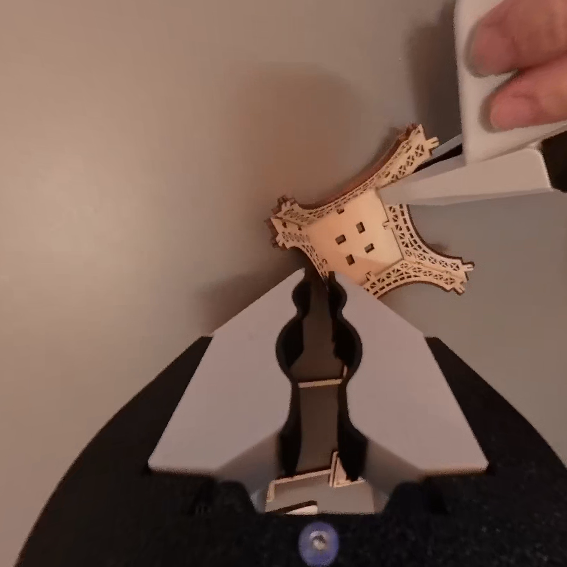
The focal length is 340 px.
[INFO] the spot at pixel (438, 359) or the spot at pixel (226, 121) in front: The spot at pixel (438, 359).
[INFO] the spot at pixel (248, 89) or the spot at pixel (127, 411) in front: The spot at pixel (127, 411).
[INFO] the spot at pixel (550, 270) or the spot at pixel (517, 168) in front: The spot at pixel (517, 168).
